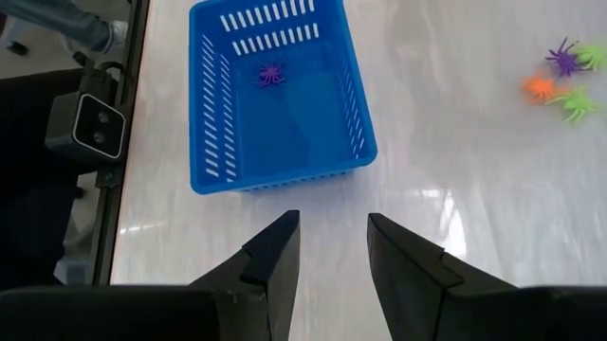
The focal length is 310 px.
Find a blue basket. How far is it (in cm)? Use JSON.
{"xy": [275, 95], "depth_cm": 26.2}
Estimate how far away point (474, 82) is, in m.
0.239
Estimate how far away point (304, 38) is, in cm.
26.7
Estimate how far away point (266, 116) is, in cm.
25.6
